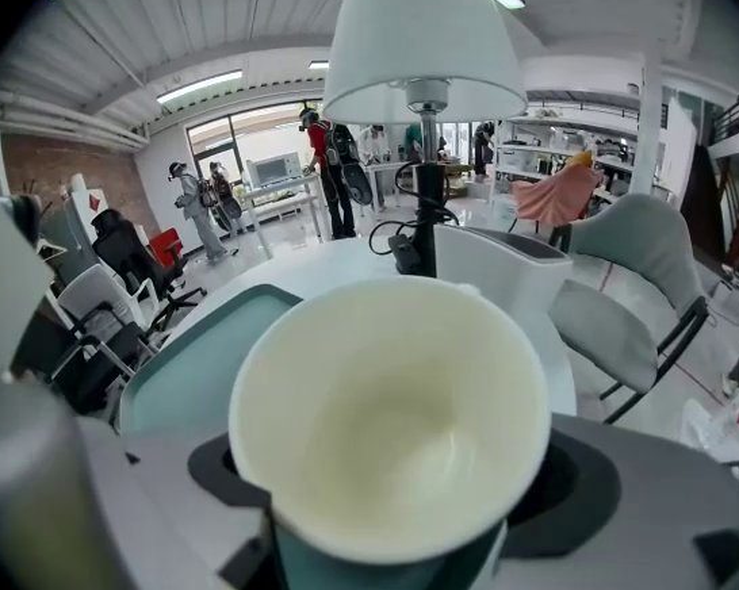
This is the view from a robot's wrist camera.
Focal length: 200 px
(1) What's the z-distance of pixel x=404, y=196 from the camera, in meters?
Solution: 3.684 m
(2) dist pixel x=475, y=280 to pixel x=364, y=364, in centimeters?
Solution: 10.7 cm
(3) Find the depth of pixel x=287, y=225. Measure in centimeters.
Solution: 337.7 cm
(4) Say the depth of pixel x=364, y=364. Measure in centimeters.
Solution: 10.0 cm
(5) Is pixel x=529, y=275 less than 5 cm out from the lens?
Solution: Nope
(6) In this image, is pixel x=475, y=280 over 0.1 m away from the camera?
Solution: Yep
